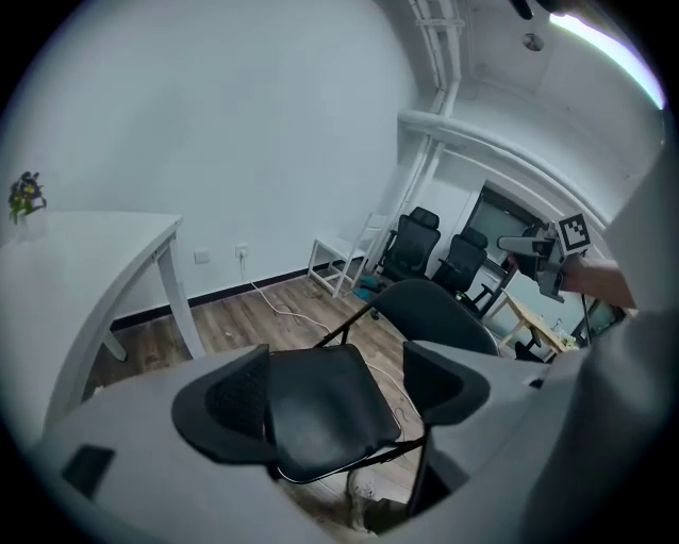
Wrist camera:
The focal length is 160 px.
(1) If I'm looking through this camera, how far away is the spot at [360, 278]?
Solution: 203 cm
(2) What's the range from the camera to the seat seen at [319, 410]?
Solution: 37 cm
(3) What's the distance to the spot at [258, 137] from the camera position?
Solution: 64 cm
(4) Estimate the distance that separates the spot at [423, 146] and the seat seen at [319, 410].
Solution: 247 cm
